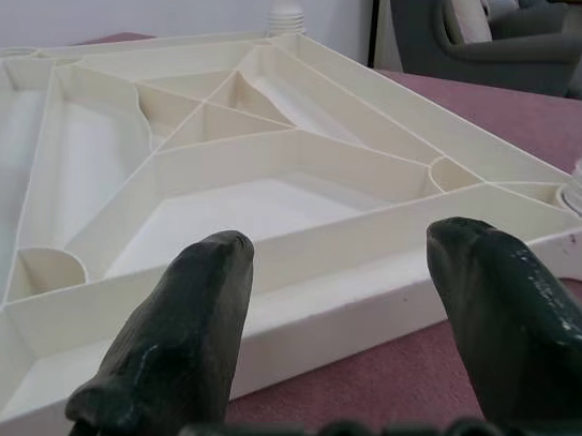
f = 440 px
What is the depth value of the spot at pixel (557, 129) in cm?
36.1
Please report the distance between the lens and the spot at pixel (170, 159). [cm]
21.6
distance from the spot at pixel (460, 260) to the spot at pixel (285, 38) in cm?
37.2
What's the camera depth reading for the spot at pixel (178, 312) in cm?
6.6
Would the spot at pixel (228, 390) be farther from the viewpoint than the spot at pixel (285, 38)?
No
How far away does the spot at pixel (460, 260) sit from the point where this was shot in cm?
8.3
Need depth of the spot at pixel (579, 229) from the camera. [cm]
16.3
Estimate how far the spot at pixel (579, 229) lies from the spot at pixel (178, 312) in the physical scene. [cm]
16.2
